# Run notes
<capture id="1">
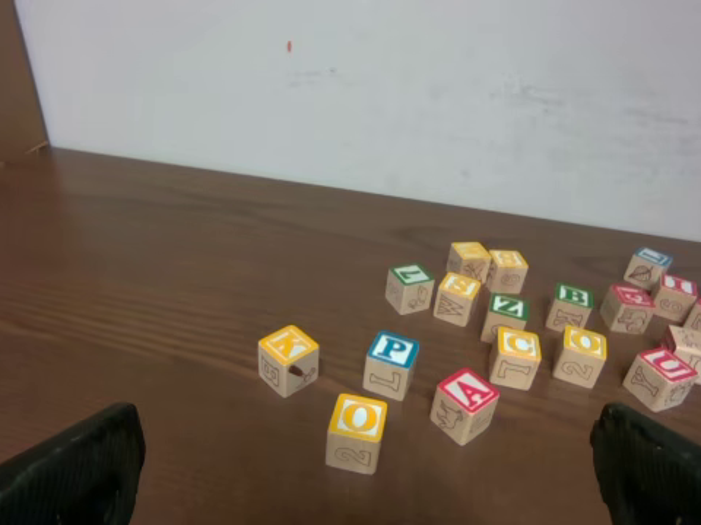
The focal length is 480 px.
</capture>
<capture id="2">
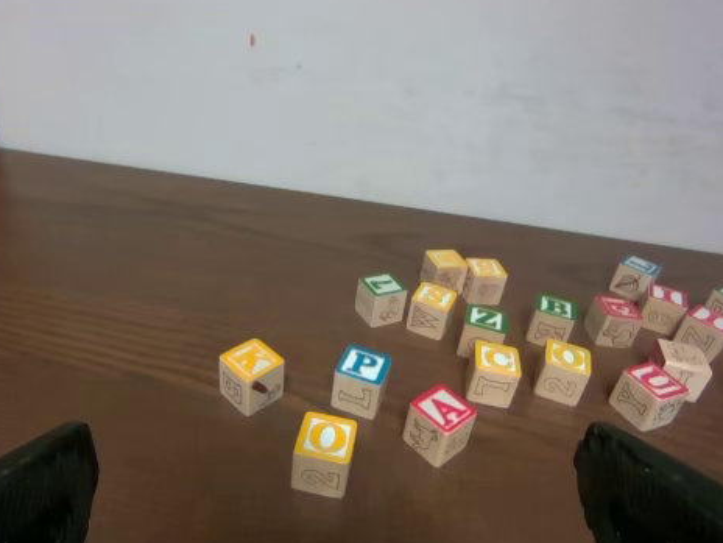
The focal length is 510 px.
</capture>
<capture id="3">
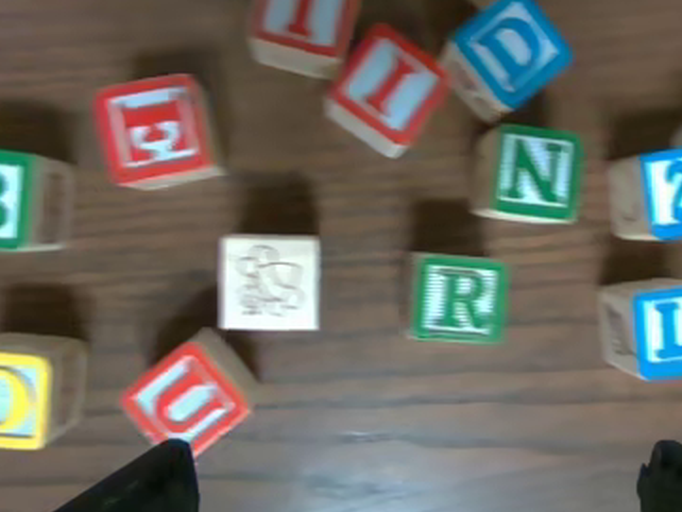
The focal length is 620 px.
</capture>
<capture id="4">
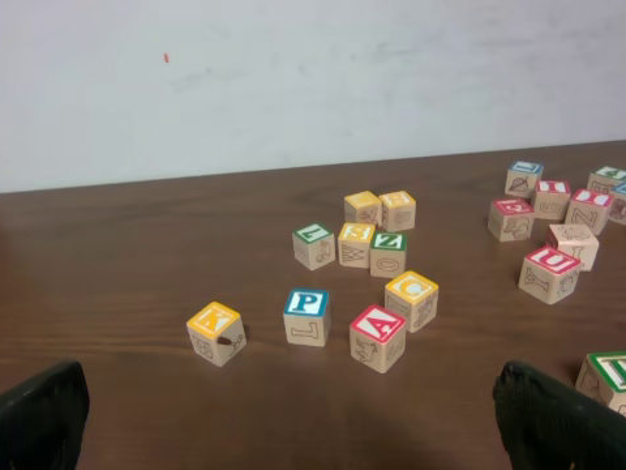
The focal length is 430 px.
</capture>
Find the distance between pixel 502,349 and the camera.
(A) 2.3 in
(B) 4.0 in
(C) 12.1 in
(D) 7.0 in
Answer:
(C)
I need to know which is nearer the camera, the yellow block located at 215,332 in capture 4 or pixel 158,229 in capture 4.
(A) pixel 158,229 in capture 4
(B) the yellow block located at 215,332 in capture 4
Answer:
(B)
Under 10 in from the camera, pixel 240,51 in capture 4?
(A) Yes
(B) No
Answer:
(B)
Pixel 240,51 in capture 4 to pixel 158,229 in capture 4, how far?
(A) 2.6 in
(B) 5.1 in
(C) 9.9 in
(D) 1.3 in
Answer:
(C)
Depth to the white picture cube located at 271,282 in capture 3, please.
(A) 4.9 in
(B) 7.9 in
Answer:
(B)
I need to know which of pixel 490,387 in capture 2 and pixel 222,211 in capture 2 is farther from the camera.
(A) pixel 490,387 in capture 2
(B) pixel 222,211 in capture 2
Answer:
(B)
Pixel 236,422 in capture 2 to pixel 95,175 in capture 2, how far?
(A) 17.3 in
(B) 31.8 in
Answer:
(A)
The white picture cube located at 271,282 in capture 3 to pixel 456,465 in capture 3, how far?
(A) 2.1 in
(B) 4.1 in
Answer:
(B)
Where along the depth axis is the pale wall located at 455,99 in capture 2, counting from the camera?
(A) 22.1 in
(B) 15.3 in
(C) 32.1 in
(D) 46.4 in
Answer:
(A)
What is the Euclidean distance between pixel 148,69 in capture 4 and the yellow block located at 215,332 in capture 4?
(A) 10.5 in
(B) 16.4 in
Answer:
(B)
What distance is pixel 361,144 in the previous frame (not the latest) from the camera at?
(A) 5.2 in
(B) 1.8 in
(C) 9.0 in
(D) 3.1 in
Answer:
(C)
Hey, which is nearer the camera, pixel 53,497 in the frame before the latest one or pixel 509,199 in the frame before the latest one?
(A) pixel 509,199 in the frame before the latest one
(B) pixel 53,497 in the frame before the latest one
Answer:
(A)
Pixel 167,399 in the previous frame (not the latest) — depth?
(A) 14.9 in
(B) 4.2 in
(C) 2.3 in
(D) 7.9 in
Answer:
(D)
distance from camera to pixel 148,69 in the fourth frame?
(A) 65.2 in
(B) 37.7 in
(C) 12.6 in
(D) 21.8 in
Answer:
(D)
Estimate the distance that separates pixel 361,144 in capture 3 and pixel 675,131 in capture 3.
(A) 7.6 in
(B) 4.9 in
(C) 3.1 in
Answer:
(B)
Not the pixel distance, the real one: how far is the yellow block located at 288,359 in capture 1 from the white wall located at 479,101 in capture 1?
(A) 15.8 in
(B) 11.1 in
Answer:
(A)
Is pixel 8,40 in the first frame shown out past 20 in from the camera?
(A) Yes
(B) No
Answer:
(A)
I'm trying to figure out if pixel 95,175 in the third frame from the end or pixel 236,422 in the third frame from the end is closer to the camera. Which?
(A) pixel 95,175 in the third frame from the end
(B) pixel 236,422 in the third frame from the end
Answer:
(B)
